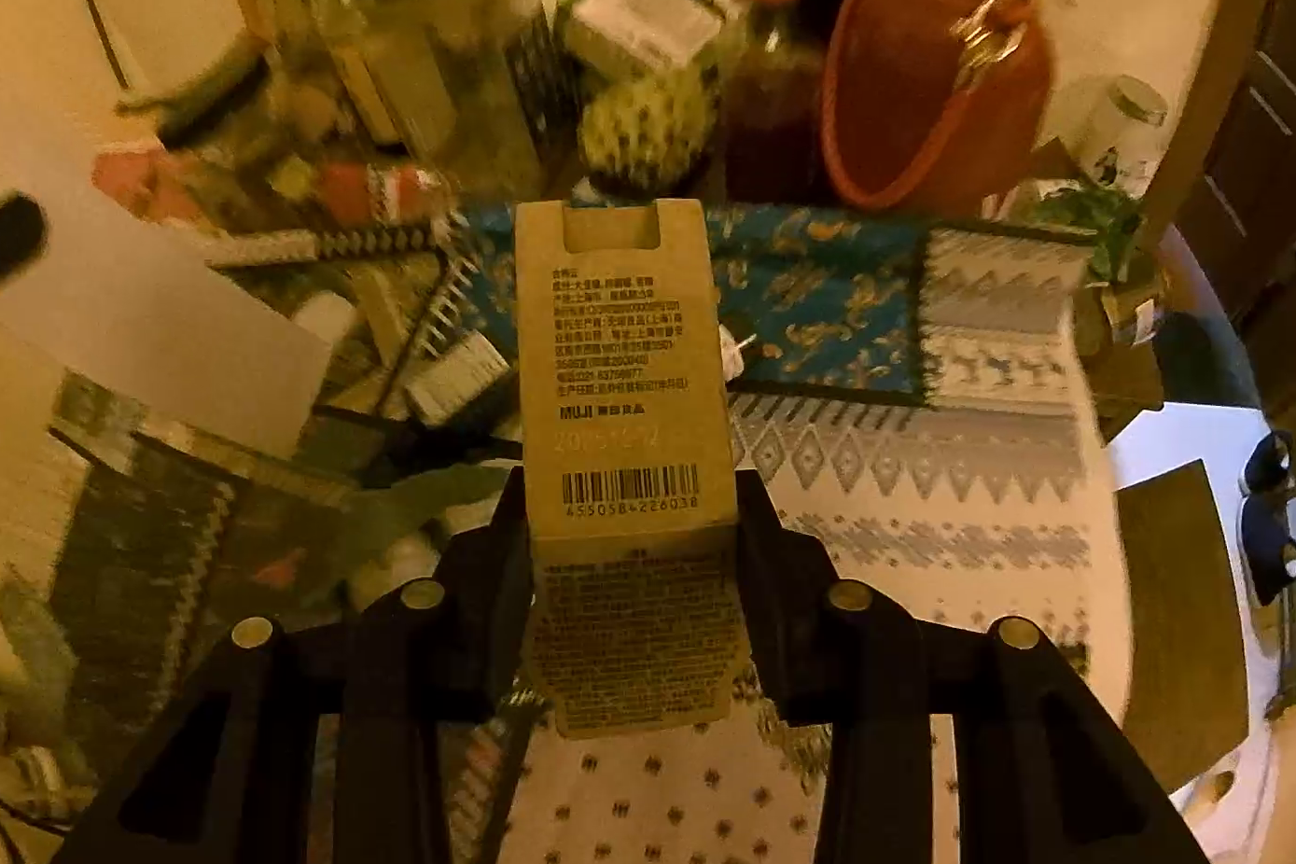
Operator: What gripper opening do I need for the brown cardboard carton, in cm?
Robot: 3.8 cm
